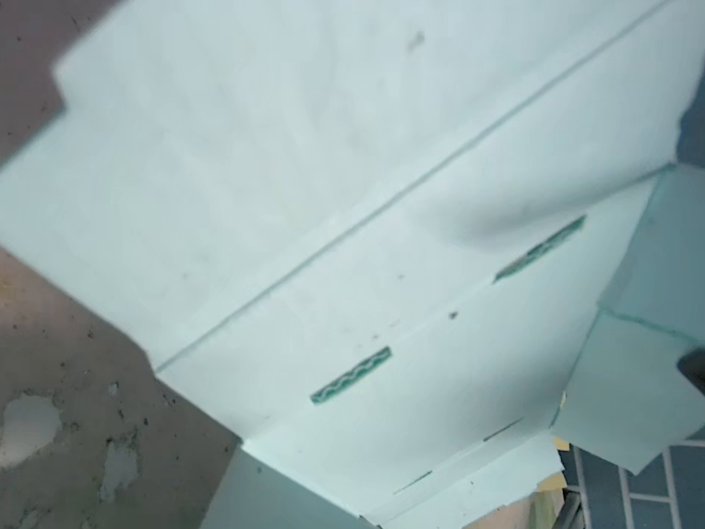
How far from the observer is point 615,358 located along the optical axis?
186 millimetres

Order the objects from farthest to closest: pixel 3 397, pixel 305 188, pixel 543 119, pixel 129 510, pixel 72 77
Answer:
1. pixel 129 510
2. pixel 3 397
3. pixel 543 119
4. pixel 305 188
5. pixel 72 77

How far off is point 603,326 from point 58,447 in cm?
16.3

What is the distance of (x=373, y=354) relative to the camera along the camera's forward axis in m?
0.117

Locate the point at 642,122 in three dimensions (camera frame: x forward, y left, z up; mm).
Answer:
(108, -46, 22)

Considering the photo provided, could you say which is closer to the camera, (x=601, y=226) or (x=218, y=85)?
(x=218, y=85)

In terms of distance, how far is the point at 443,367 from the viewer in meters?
0.143

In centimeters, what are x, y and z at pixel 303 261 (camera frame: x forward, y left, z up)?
(8.2, 0.8, 0.0)

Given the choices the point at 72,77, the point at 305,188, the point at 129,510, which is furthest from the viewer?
the point at 129,510

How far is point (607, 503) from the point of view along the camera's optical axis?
73.3 cm

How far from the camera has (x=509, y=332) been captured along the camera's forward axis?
0.147m

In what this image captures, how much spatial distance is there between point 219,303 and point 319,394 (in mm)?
47

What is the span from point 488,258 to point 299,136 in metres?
0.059

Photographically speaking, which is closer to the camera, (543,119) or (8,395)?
(543,119)

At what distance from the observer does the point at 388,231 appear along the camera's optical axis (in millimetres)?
90

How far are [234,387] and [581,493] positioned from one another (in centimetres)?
75.8

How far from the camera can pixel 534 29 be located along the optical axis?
79 millimetres

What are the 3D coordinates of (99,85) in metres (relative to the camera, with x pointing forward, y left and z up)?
(0.047, 0.025, 0.017)

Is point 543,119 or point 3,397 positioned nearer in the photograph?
point 543,119

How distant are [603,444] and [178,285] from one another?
8.76 inches

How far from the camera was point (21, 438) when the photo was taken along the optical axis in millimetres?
120

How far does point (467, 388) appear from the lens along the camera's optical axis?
0.164 meters

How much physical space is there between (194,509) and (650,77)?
0.167 m
